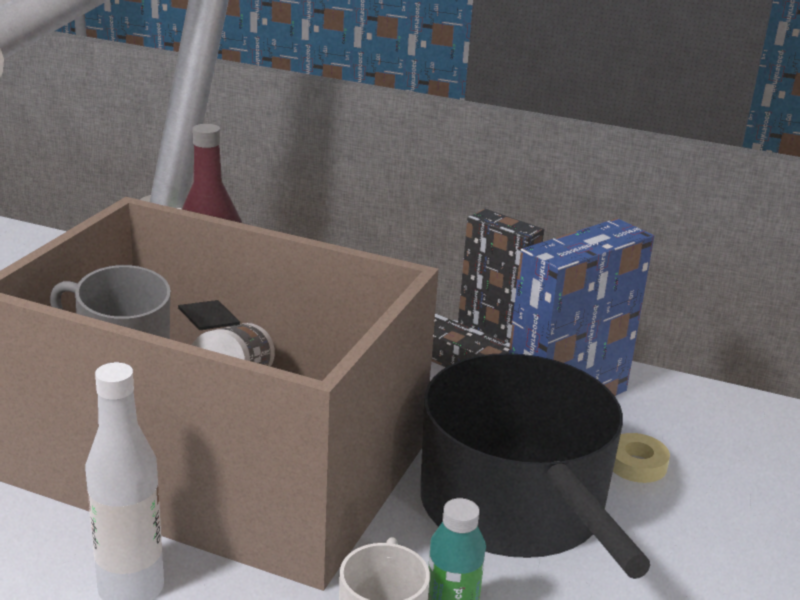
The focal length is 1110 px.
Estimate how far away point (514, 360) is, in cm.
120.9
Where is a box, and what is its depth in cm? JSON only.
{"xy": [493, 270], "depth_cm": 138.8}
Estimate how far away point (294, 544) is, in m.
1.02
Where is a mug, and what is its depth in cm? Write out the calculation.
Pixel: (384, 573)
Opposite edges: (340, 568), (427, 568)
Apparent size = 427 - 340 = 87 px
Physical size ≈ 7.4 cm
Depth = focal length * physical size / apparent size = 1110 * 7.4 / 87 = 94.4 cm
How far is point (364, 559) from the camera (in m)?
0.97
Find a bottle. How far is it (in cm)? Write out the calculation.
Pixel: (457, 554)
Opposite edges: (430, 549), (485, 549)
Apparent size = 485 - 430 = 55 px
Physical size ≈ 4.7 cm
Depth = focal length * physical size / apparent size = 1110 * 4.7 / 55 = 94.9 cm
